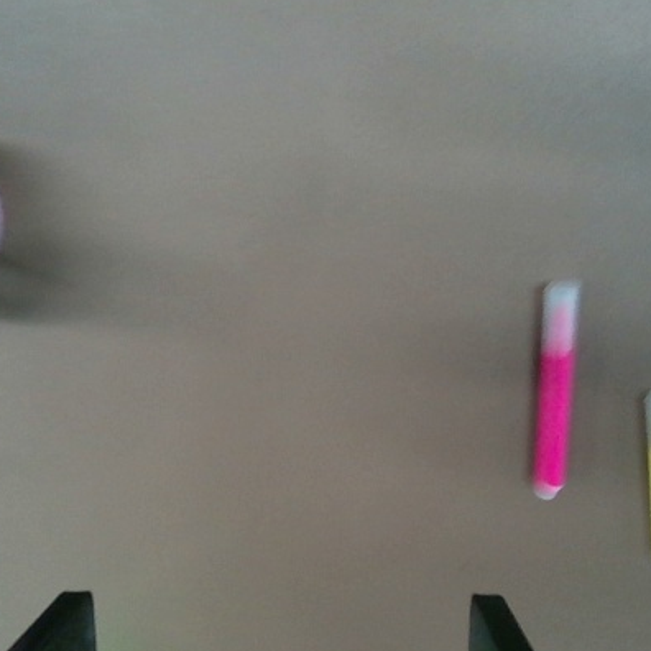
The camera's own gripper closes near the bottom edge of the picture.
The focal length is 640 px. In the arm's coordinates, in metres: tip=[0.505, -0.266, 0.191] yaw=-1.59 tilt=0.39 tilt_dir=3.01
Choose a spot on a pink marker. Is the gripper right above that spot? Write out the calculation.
Pink marker: pixel (553, 411)
Going straight down, the gripper lands at: (316, 341)
Gap right in the picture ≈ 0.127 m
Gap up in the picture ≈ -0.039 m
Picture right, in the arm's axes = (cos(yaw), sin(yaw)) = (cos(-1.59), sin(-1.59)) = (-0.019, -1.000)
Picture up, in the arm's axes = (-sin(yaw), cos(yaw)) = (1.000, -0.019)
Move = gap right * picture right + gap up * picture up = 0.127 * (-0.019, -1.000) + (-0.039) * (1.000, -0.019) = (-0.041, -0.126) m
Goal = tip + move = (0.505, -0.266) + (-0.041, -0.126) = (0.464, -0.392) m
Length of the move = sqrt((-0.041)^2 + (-0.126)^2) = 0.133 m
Lined up (within 0.02 m)? 0.133 >= 0.02, so no
